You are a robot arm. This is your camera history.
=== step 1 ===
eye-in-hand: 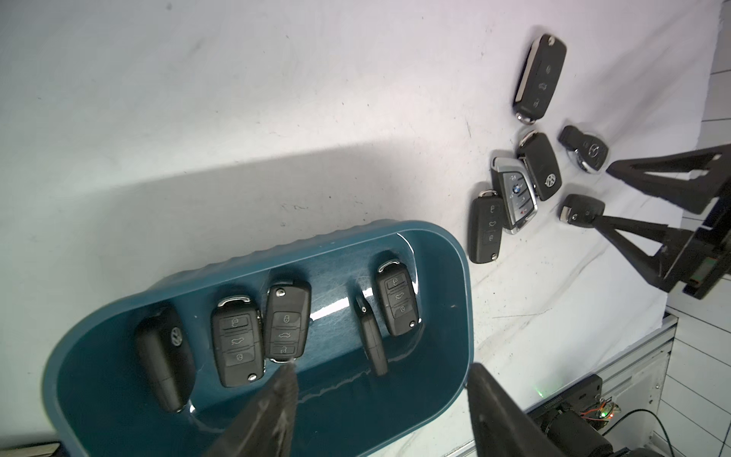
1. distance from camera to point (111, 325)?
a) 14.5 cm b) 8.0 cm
a
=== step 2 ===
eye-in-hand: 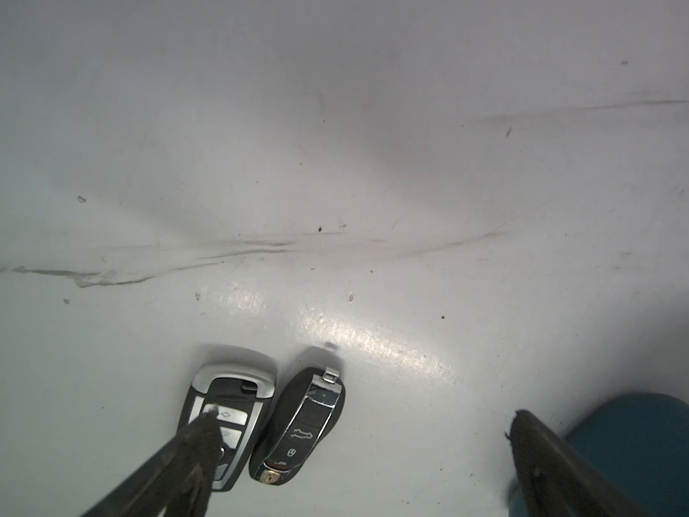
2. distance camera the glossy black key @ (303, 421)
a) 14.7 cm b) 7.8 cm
a
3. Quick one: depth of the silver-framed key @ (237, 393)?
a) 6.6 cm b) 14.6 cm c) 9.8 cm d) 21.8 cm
b
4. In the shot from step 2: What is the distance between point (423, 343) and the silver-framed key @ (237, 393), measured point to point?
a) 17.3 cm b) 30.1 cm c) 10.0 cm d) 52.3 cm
c
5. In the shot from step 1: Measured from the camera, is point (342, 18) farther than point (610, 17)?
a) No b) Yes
a
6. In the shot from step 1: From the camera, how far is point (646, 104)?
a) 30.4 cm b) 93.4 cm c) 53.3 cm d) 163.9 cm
a
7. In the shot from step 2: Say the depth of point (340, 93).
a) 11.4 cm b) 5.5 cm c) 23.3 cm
a
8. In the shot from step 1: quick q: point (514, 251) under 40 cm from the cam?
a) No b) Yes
b
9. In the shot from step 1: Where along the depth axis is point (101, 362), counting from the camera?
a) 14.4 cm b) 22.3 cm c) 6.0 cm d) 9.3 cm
a
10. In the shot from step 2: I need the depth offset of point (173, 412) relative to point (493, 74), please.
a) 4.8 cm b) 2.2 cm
a
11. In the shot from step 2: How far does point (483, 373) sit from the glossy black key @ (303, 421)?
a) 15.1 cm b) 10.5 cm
b
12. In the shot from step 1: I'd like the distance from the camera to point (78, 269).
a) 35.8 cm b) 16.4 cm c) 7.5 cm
b
